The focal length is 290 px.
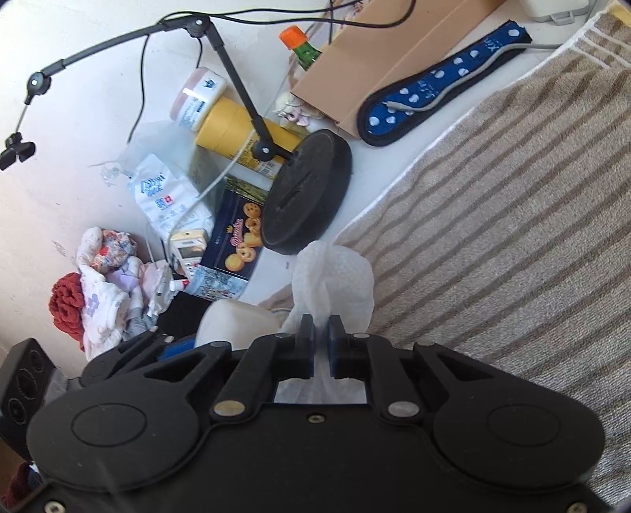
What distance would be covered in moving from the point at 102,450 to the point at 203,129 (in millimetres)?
399

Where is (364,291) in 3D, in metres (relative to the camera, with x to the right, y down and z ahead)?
(0.024, 0.019, 0.145)

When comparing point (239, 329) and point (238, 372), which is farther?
point (239, 329)

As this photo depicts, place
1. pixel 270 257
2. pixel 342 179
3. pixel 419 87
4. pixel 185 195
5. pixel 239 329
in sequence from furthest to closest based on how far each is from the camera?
pixel 270 257 → pixel 185 195 → pixel 342 179 → pixel 419 87 → pixel 239 329

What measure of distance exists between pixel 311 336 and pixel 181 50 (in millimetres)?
467

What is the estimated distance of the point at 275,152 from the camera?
1.154 feet

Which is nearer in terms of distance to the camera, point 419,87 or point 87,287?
point 419,87

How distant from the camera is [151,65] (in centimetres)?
34.5

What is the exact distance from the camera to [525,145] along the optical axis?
0.452 feet

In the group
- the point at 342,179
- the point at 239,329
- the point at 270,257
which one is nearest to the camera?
the point at 239,329

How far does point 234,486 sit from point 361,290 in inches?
4.61

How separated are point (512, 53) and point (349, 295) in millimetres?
228

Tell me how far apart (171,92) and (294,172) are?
269 millimetres

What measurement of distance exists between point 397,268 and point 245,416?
16.6 cm

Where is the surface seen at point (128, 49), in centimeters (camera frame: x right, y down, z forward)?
(-30.6, -33.1, 31.5)

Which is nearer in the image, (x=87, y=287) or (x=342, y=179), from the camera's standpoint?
(x=342, y=179)

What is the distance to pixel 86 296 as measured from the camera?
0.480 m

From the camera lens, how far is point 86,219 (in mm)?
576

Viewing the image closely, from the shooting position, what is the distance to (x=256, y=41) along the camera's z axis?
35.2 cm

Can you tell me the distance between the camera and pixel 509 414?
4.7 centimetres

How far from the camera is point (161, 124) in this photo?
36.3 centimetres

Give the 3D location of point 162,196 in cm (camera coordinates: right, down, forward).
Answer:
(-20.0, -7.4, 33.8)

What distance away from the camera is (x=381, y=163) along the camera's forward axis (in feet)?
0.865
